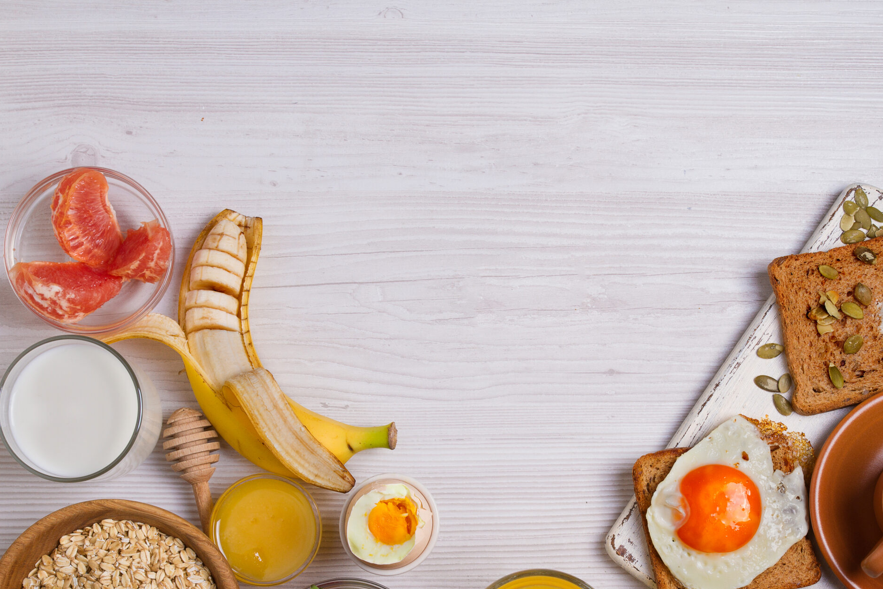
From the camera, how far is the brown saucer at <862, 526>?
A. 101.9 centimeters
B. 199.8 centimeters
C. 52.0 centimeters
C

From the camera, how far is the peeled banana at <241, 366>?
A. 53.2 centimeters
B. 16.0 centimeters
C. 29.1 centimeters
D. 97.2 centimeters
A

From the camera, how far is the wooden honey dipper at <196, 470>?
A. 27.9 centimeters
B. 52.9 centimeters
B

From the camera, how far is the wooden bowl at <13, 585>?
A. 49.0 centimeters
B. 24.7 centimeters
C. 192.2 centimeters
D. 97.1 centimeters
A

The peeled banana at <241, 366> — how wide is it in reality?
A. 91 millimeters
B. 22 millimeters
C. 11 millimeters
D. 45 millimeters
D

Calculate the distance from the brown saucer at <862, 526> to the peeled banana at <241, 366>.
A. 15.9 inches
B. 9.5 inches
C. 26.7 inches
A

